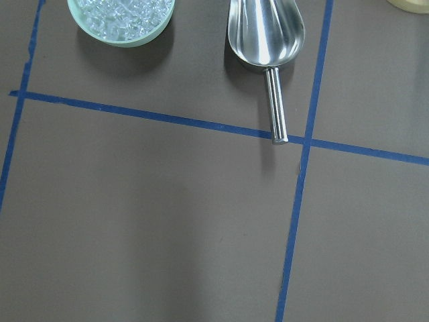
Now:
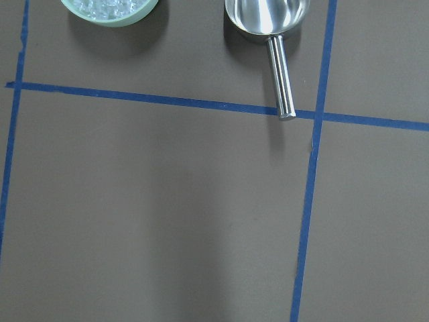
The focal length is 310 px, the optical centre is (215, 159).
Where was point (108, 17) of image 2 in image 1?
[117, 38]
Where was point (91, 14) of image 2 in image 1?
[101, 33]
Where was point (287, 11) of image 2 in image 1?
[284, 45]
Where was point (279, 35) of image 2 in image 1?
[276, 67]
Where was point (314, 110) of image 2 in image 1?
[303, 136]
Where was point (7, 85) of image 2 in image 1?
[11, 93]
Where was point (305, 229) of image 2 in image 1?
[290, 247]
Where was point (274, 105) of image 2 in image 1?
[268, 130]
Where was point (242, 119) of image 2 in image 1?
[237, 140]
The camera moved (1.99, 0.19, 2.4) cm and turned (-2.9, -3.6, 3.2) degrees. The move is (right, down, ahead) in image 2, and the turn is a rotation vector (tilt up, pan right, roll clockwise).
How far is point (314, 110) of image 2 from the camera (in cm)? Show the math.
Match in image 1: (303, 136)
Lens distortion: small
Corrected for the turn = (303, 136) rotated by (2.9, 3.6, -3.2) degrees = (323, 114)
Shift in x = 323 - 314 = 9 px, too small to triangulate
Depth by eye ≈ 38.7 cm
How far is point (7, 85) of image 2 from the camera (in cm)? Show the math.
Match in image 1: (11, 93)
Lens distortion: small
Corrected for the turn = (11, 93) rotated by (2.9, 3.6, -3.2) degrees = (32, 90)
Shift in x = 32 - 7 = 25 px
Pixels from centre = 32 - 215 = -183 px
Depth = (focal length · move right - pixels from centre · move ahead) / shift = (310 · 1.99 - (-183) · 2.4) / 25 = (616.9 - (-439.2)) / 25 = 1056.1 / 25 = 42.2 cm
